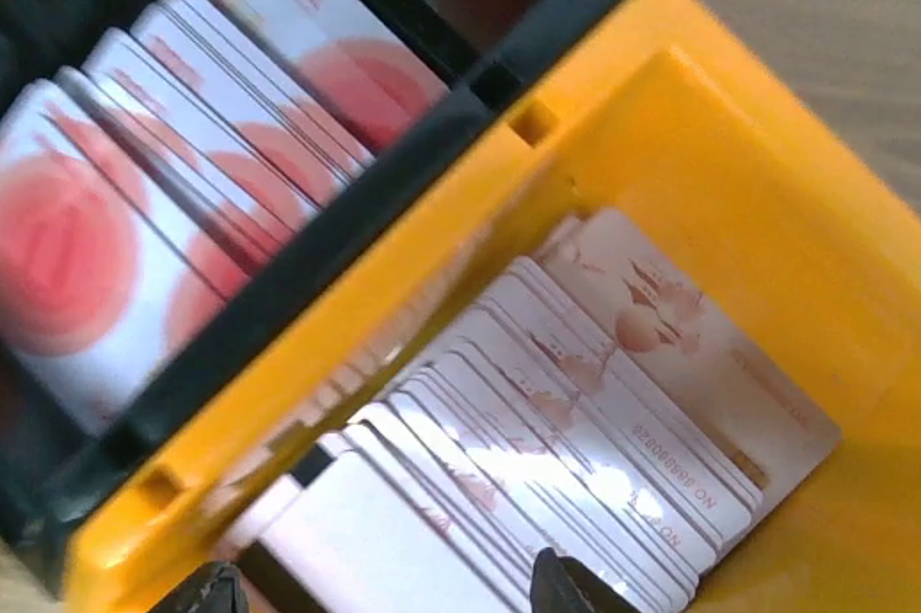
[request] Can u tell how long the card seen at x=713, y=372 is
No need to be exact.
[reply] I'd say 80 mm.
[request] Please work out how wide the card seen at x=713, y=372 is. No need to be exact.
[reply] That'd be about 23 mm.
